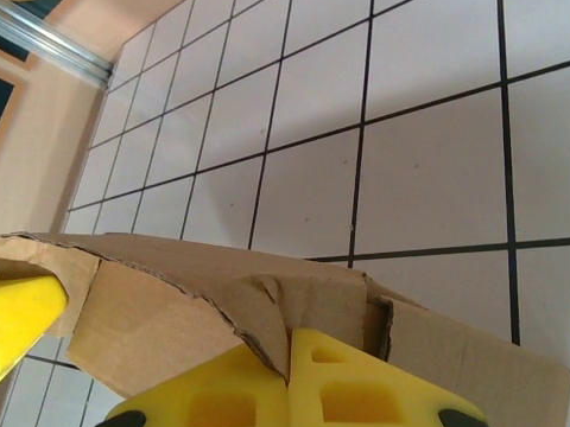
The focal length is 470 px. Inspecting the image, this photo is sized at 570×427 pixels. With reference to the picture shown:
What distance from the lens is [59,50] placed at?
774 mm

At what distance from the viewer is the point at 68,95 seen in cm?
79.6

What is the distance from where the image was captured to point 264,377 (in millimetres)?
74

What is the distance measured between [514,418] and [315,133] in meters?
0.25

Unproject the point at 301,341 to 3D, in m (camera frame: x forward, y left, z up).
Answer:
(0.087, -0.003, -0.023)

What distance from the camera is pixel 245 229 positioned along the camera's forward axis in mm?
391

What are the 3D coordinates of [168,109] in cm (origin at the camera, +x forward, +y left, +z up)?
(56.7, 14.4, 12.7)

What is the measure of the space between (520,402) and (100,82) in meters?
0.84

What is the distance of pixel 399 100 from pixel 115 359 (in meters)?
0.24

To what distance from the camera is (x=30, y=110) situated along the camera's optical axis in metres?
0.75

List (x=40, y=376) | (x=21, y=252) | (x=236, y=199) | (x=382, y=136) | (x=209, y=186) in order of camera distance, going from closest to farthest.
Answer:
(x=21, y=252) → (x=382, y=136) → (x=236, y=199) → (x=209, y=186) → (x=40, y=376)

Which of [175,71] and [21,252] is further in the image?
[175,71]

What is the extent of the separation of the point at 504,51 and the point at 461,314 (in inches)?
6.31

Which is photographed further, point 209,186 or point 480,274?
point 209,186

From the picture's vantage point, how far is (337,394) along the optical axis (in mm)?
72

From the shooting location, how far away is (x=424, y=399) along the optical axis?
67 millimetres

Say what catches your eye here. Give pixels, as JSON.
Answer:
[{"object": "paper box", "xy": [184, 305]}]

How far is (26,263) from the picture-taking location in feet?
0.62
